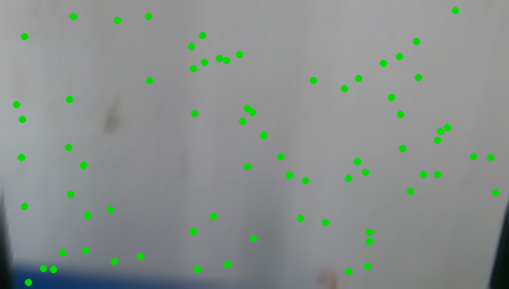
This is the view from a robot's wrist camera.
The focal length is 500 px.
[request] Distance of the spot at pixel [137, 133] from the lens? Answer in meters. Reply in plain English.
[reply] Depth: 0.242 meters.
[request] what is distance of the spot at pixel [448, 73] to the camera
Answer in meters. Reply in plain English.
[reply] The depth is 0.230 meters.
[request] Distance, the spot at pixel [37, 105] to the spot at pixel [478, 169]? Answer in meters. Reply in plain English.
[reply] Estimated: 0.215 meters.
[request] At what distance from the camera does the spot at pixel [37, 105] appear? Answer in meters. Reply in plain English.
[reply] The camera is 0.241 meters from the spot at pixel [37, 105].
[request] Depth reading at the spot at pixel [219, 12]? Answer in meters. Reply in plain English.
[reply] About 0.227 meters.
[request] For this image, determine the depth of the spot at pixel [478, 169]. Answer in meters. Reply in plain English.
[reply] It's 0.240 meters away.
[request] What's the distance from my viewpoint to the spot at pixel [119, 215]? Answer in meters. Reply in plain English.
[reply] Its depth is about 0.253 meters.
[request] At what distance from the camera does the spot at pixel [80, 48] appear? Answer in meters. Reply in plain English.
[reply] It's 0.234 meters away.
